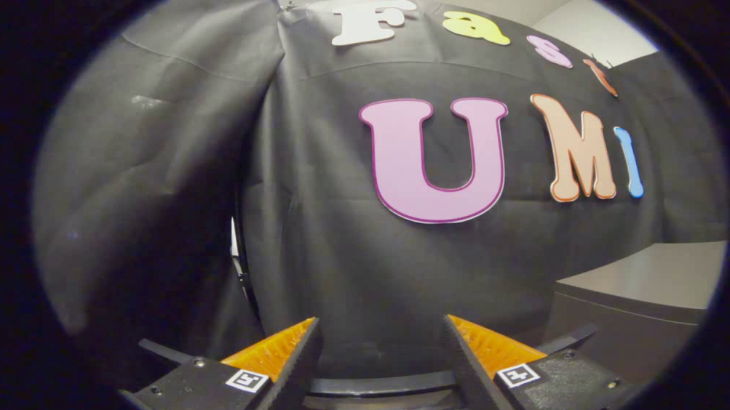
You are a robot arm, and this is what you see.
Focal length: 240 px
1. If you stretched a string from the surface at x=390, y=325 straight to the surface at x=490, y=323, how long would it be? (in mm)
188 millimeters
2. Distance of the surface at x=498, y=293 from the lens? (in mm)
348 millimeters
3. What distance separates the surface at x=490, y=323 from the camera? (in mm)
341 millimeters
4. Not the pixel distance, the real one: how far is the surface at x=300, y=240 from the surface at x=498, y=293? (in mm)
363 millimeters
5. whether the surface at x=493, y=288 is farther from the viewer than the surface at x=284, y=383
yes
6. How far is the surface at x=493, y=288 located from the surface at x=471, y=75? (in mm)
477 millimeters
7. Find the depth of the surface at x=300, y=240. (in mm)
377 millimeters
